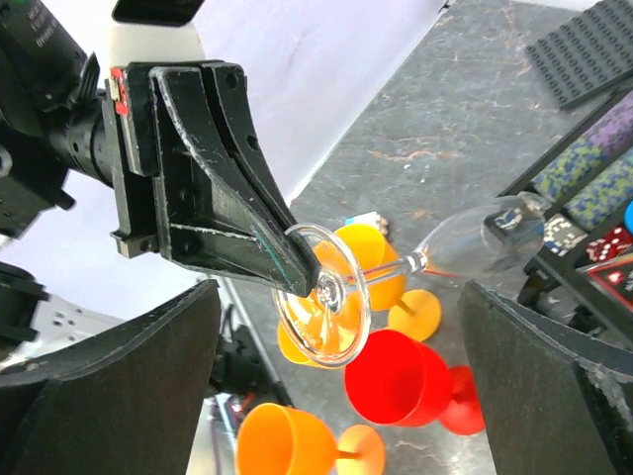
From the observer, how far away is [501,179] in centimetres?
55.7

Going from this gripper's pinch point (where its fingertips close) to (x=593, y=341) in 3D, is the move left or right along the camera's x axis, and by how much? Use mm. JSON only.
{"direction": "right", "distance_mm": 51}

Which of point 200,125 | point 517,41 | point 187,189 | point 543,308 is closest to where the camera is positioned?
point 200,125

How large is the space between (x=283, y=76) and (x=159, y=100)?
2.100 feet

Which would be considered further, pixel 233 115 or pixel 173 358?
pixel 233 115

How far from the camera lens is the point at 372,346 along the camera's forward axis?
0.394 m

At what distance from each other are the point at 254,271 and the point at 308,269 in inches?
1.21

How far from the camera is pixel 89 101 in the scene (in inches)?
9.98

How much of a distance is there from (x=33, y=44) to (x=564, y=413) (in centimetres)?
27.9

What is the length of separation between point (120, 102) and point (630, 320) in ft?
1.377

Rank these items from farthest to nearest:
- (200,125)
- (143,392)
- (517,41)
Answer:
1. (517,41)
2. (200,125)
3. (143,392)

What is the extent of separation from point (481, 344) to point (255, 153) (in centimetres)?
15.1

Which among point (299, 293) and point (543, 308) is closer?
point (299, 293)

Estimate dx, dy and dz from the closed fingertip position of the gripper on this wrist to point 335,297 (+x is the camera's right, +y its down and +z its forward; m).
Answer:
(0.001, 0.011, 0.053)

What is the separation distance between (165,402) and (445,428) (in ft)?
1.475

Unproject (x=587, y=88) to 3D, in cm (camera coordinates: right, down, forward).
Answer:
(33.7, -18.5, 50.6)

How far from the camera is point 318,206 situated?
788 mm

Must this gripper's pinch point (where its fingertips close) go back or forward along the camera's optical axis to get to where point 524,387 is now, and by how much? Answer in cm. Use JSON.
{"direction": "back", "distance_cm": 5.6}

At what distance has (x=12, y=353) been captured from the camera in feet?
1.514

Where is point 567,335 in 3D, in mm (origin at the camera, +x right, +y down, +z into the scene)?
(55, 21, 89)

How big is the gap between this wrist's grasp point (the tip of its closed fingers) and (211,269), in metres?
0.100

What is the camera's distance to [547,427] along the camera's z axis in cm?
8.2

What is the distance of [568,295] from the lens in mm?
415

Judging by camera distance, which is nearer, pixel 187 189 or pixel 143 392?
pixel 143 392

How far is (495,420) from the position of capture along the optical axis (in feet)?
0.364

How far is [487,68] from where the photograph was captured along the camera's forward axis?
0.654 m

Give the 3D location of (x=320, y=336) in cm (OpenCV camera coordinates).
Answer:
(0.3, 4.9, 21.1)
